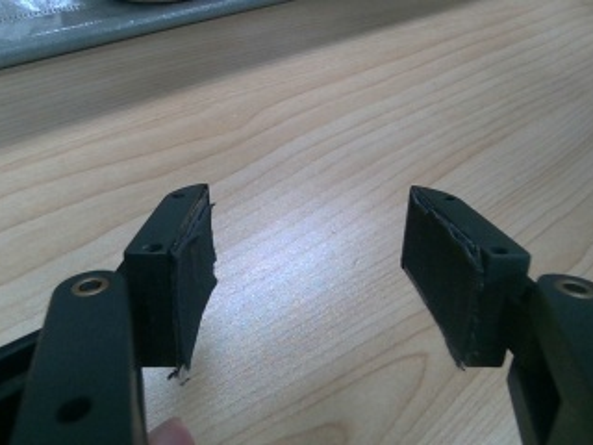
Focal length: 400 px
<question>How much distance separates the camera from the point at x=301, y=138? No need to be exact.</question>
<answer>190 mm</answer>
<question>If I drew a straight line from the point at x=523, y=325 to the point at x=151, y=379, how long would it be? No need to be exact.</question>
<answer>104 mm</answer>
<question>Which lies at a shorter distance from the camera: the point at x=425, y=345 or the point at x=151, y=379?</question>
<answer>The point at x=151, y=379</answer>
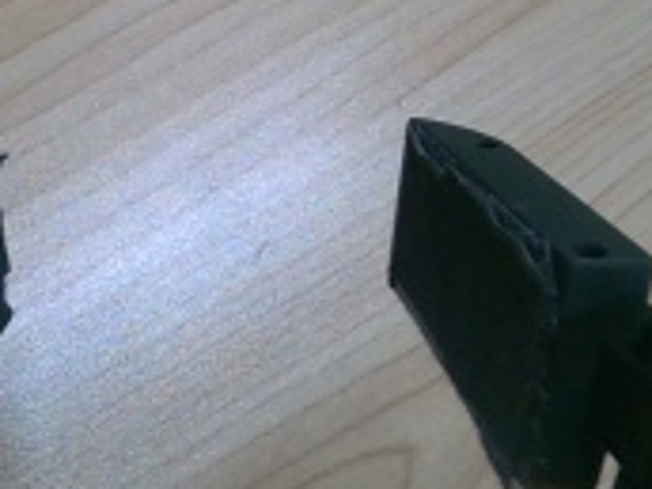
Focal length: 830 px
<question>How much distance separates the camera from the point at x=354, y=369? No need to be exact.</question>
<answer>149 mm</answer>
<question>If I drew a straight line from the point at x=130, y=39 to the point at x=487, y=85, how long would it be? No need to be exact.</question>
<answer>80 mm</answer>
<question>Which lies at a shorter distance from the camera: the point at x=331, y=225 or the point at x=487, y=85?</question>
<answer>The point at x=331, y=225</answer>
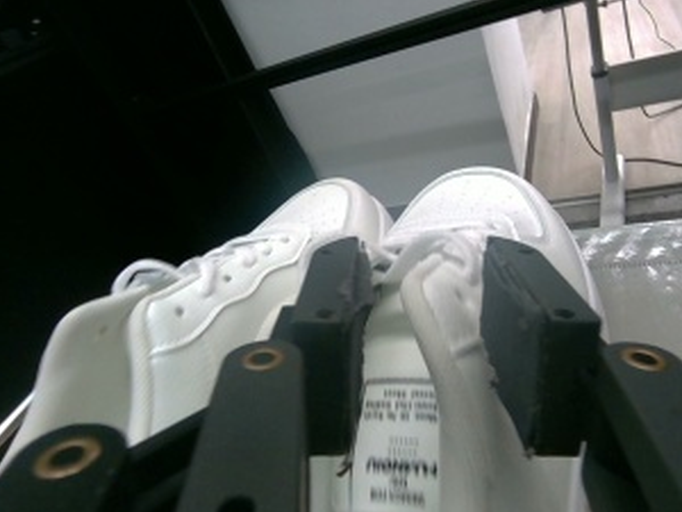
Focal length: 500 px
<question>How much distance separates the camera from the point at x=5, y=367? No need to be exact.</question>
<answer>1069 mm</answer>
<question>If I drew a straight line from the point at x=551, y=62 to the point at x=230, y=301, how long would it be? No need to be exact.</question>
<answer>2719 mm</answer>
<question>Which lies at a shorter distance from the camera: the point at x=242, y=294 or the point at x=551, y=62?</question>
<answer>The point at x=242, y=294</answer>
